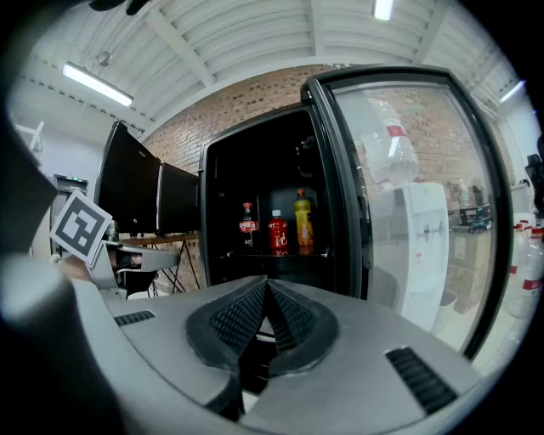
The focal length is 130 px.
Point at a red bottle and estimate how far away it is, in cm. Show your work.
Pixel: (277, 233)
Endpoints: (276, 210), (279, 255)
Apparent size = sqrt((279 - 276)**2 + (255 - 210)**2) = 45 px
Actual size ~ 16.4 cm
Depth = focal length * actual size / apparent size = 130 * 16.4 / 45 = 47.4 cm
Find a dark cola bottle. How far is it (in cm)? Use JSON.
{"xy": [247, 228], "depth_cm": 44.5}
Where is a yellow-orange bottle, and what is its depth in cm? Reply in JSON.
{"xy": [303, 223], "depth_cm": 46.1}
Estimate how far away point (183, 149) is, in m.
1.32
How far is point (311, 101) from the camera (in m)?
0.25
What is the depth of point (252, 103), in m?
1.09
